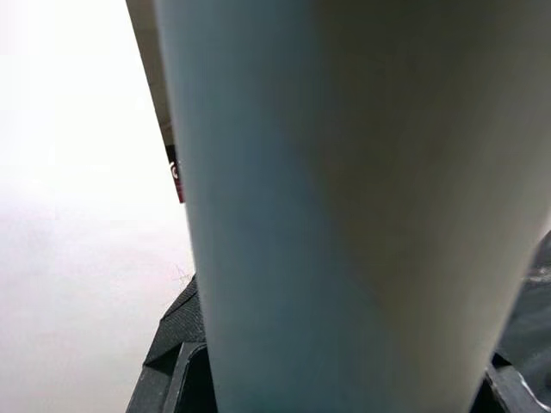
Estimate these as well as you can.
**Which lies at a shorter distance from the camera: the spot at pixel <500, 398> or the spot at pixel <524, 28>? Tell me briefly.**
The spot at pixel <524, 28>, it seems.

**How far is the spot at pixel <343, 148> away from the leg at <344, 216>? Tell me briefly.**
Somewhere around 9 millimetres.

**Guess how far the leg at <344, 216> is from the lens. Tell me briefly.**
45 millimetres or so.

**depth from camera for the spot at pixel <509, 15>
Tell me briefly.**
Approximately 41 millimetres.

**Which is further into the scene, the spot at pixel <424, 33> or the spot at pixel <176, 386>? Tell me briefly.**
The spot at pixel <176, 386>, I'd say.

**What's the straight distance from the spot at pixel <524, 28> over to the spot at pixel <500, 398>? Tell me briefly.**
About 61 millimetres.

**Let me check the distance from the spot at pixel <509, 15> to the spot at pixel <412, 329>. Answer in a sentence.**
It comes to 43 millimetres.

